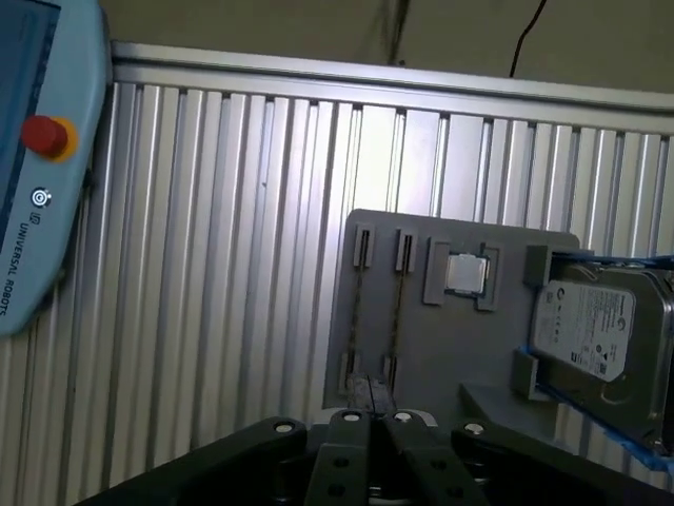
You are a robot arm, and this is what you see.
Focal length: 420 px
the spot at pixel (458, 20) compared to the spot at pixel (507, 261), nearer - The spot at pixel (507, 261).
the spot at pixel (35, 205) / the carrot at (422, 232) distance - Carrot not found.
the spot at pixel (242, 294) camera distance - 15 in.
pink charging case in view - No.
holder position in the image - (421, 349)
